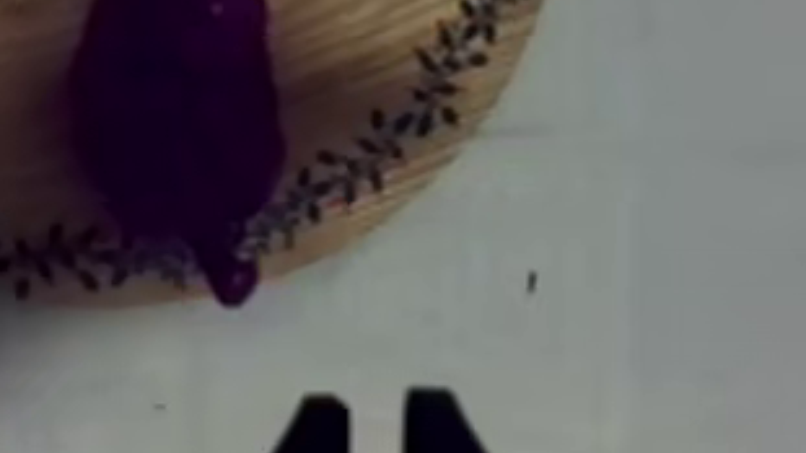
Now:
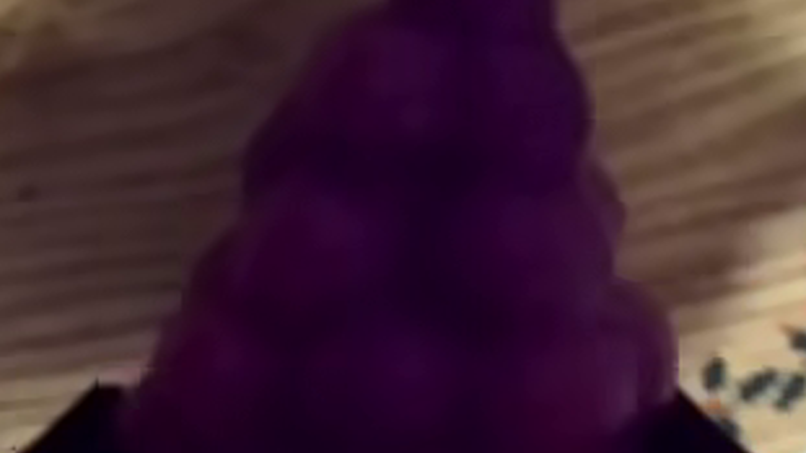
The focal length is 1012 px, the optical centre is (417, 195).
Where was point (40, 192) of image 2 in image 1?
[30, 60]
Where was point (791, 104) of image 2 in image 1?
out of view
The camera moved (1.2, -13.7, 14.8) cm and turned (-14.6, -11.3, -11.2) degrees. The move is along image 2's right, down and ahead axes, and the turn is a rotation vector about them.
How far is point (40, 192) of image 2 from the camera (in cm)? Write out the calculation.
Match in image 1: (30, 60)
Lens distortion: too large to triangulate
Depth ≈ 14.8 cm
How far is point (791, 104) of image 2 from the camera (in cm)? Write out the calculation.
Match in image 1: out of view, so can't triangulate
Depth ≈ 15.4 cm
